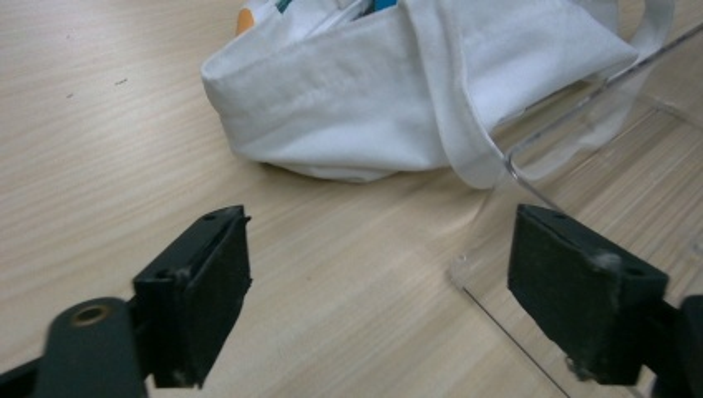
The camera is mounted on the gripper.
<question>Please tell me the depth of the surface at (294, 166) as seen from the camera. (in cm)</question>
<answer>20.1 cm.</answer>
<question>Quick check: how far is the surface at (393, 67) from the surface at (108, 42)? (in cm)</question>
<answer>24.8 cm.</answer>
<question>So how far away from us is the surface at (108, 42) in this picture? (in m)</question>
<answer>0.288 m.</answer>
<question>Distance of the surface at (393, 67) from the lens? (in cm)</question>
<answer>18.5 cm.</answer>
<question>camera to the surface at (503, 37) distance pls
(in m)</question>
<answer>0.191 m.</answer>
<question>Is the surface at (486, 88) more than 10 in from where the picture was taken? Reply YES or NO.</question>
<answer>NO.</answer>
